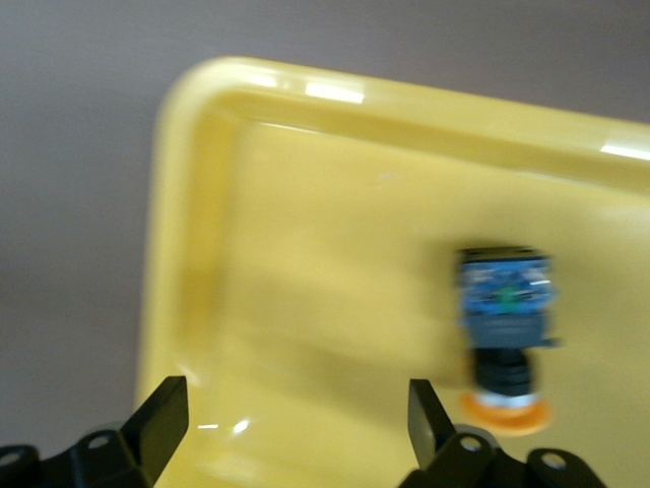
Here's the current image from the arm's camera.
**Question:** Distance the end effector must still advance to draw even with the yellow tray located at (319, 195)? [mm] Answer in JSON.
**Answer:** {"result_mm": 43}

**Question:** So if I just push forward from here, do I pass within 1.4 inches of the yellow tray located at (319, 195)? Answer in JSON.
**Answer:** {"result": false}

